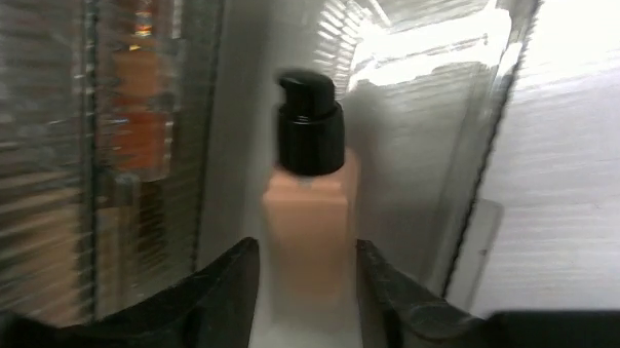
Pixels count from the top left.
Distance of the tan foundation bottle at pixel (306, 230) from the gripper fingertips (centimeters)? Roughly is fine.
1
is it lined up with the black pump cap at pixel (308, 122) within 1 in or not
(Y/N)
N
